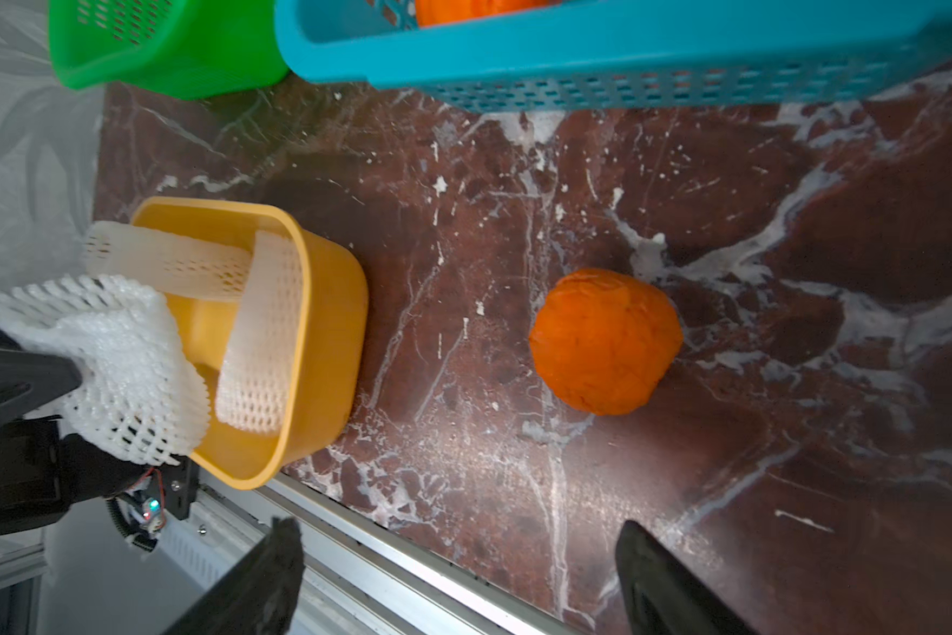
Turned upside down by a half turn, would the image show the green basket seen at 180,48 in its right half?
yes
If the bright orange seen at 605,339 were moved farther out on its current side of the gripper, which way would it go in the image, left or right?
right
